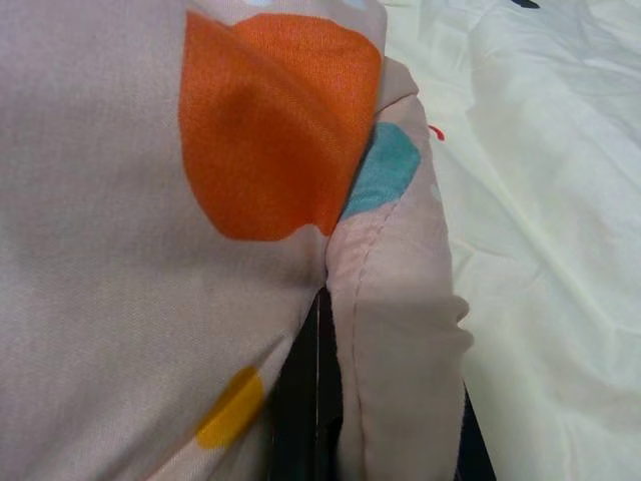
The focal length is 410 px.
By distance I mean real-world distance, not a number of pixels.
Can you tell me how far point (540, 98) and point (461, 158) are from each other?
57 mm

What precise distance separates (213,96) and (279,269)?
3.7cm

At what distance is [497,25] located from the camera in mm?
243

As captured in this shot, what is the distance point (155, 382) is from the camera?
0.066 m

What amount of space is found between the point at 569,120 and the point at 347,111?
15.7 centimetres

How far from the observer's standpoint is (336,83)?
0.092 metres

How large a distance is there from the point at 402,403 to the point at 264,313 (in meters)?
0.031

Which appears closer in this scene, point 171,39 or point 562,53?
point 171,39

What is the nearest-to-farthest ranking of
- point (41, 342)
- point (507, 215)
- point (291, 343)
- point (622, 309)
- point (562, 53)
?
1. point (41, 342)
2. point (291, 343)
3. point (622, 309)
4. point (507, 215)
5. point (562, 53)

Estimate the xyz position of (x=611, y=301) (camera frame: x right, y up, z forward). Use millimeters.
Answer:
(107, -25, 149)

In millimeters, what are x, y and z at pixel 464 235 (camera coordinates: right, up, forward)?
(61, -1, 173)

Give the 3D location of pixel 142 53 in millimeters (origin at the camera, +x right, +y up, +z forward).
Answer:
(-28, 28, 62)

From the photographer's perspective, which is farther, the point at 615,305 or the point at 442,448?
the point at 615,305

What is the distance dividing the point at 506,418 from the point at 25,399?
14.0 centimetres

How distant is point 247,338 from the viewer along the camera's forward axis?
0.077m

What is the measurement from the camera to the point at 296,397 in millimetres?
71

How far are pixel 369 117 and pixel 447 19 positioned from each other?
0.200 m

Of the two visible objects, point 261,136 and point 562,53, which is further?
point 562,53

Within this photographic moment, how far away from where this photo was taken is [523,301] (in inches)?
6.14

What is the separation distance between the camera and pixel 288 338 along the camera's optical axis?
8.3 cm

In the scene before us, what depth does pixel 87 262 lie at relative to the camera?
63 millimetres

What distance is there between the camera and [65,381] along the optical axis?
0.203 feet

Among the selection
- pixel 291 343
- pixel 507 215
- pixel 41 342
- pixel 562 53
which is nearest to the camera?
pixel 41 342
